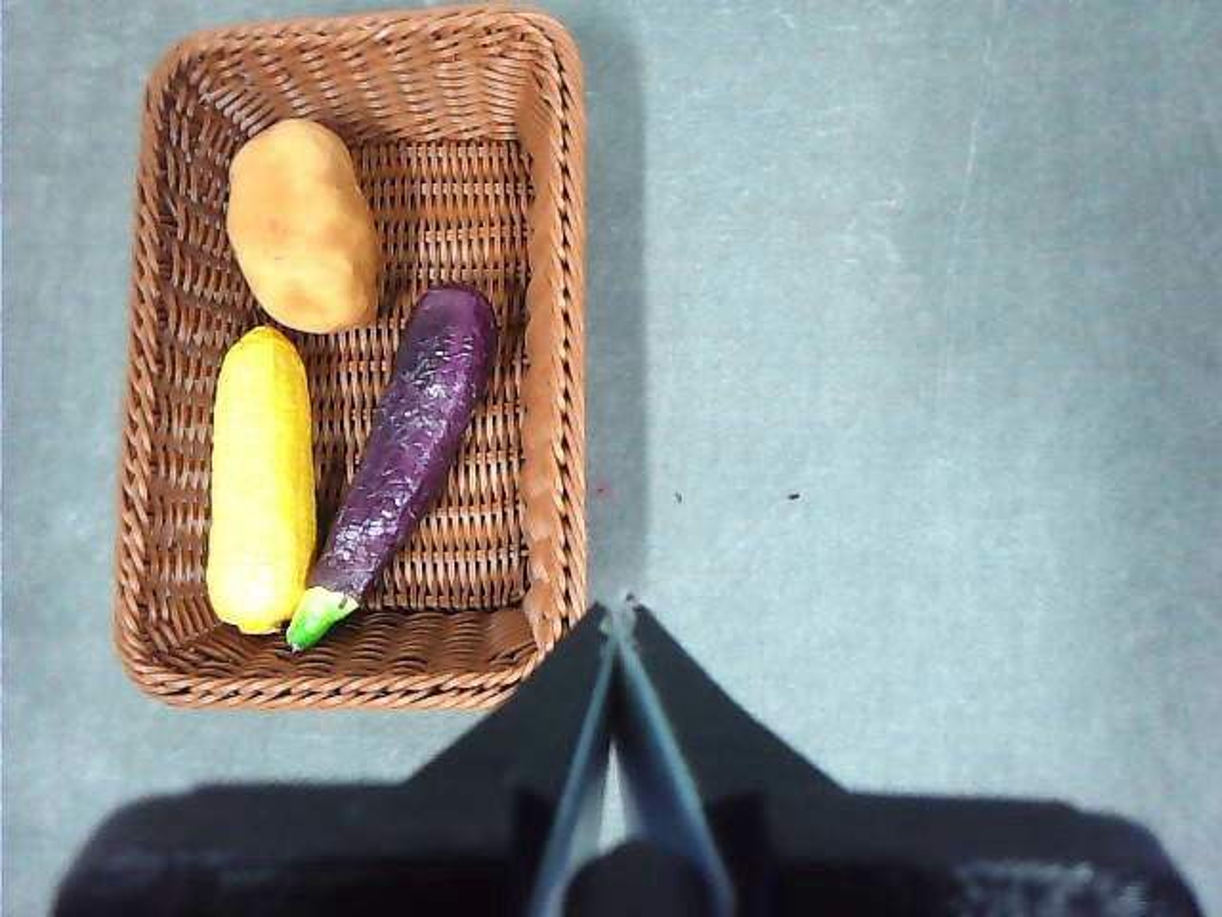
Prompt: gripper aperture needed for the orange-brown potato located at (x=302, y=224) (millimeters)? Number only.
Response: 58

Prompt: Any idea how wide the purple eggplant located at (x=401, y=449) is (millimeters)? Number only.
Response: 34

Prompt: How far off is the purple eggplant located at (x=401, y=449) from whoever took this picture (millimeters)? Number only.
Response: 361

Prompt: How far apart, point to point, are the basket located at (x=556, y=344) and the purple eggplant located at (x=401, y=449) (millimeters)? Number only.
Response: 79

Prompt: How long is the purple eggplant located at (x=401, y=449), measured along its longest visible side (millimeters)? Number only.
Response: 151

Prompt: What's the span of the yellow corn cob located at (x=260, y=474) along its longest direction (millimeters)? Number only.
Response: 132

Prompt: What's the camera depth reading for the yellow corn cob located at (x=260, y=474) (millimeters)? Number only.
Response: 361

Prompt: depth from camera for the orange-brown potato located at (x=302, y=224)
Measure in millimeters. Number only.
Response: 354

